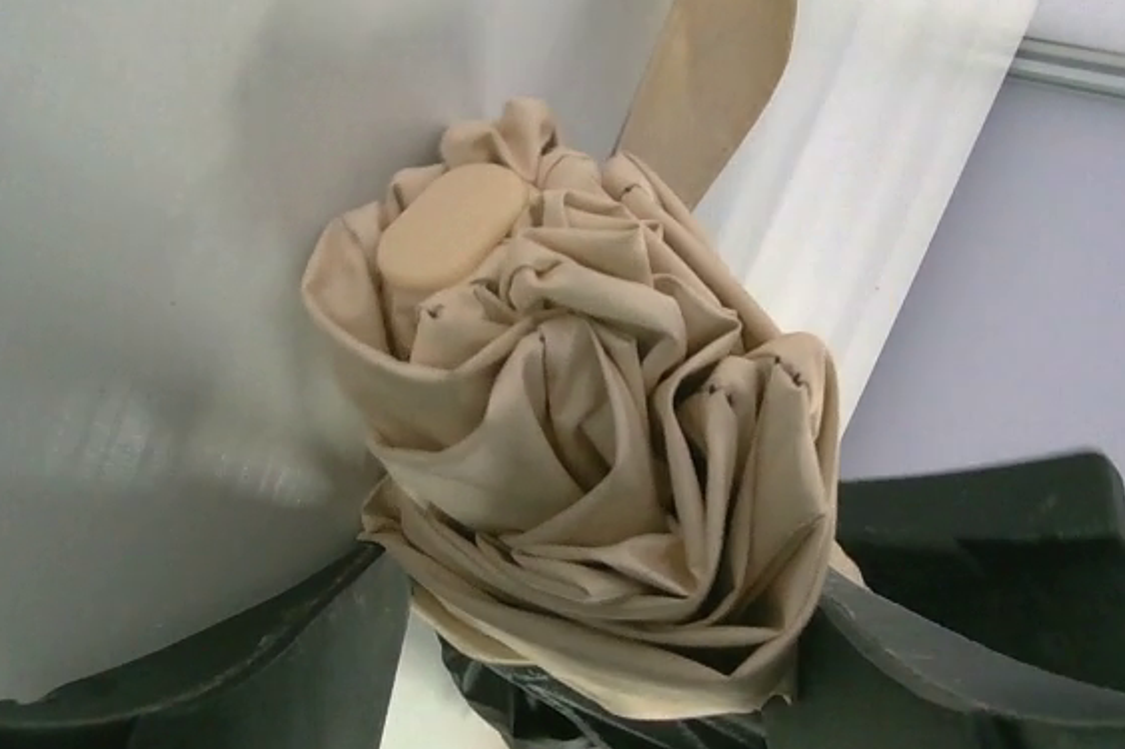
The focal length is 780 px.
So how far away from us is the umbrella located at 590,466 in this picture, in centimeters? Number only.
10.9
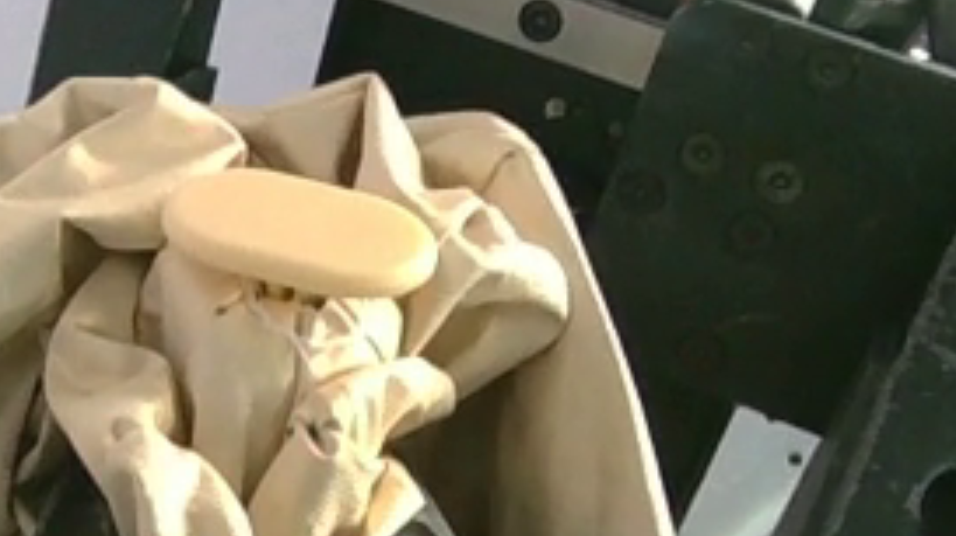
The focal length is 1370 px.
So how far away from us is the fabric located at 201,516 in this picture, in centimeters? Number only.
10.9
